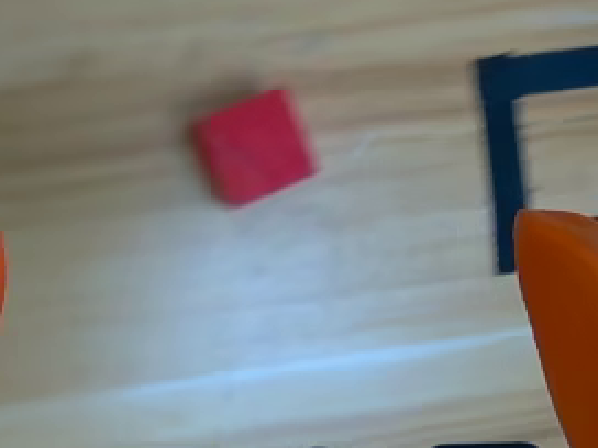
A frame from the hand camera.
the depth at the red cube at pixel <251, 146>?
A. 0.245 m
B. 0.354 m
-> B.
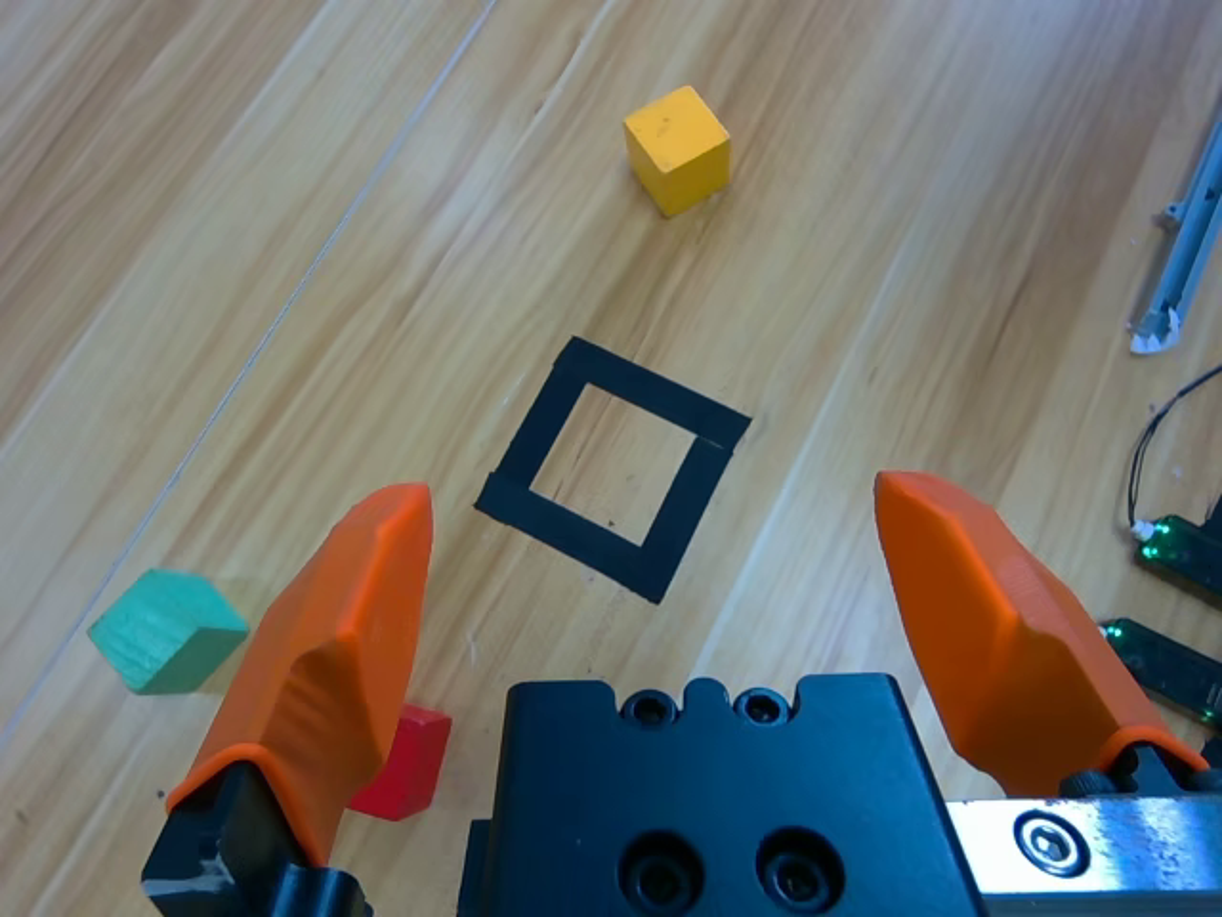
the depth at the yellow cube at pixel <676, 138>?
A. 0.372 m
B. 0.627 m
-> A.
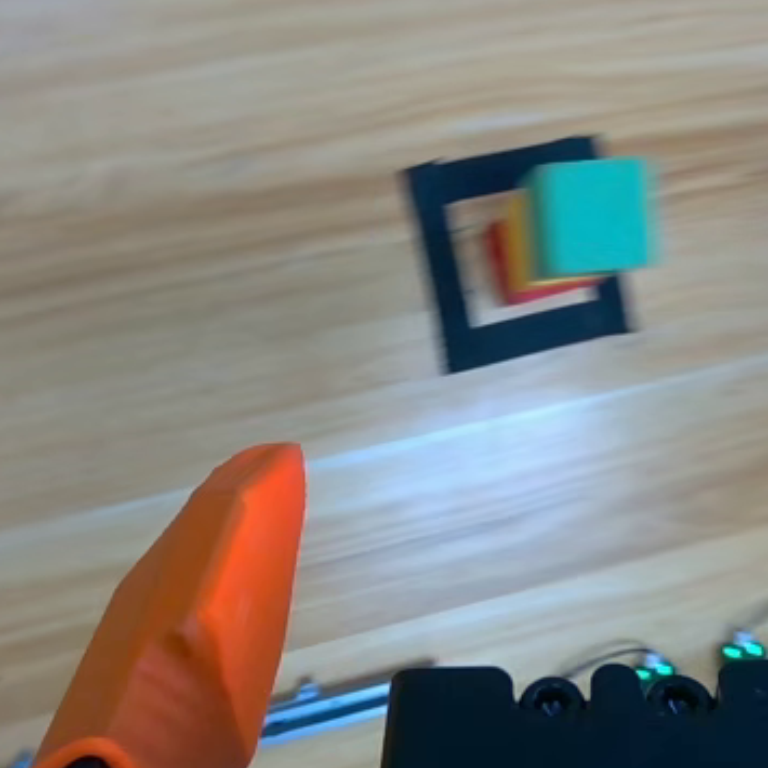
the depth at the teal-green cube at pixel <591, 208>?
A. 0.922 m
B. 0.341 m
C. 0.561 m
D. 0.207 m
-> B.
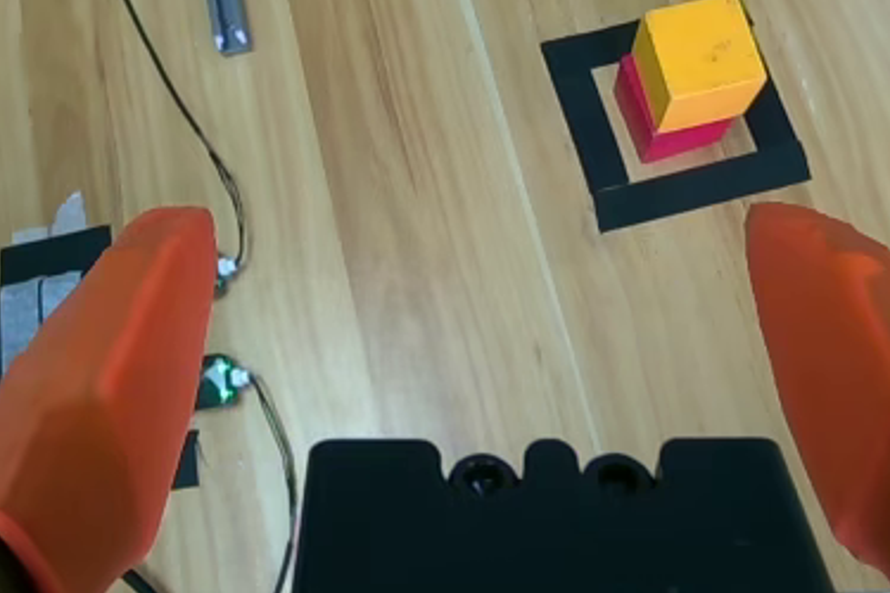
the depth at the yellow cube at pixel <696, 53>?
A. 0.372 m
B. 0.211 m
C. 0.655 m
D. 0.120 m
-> A.
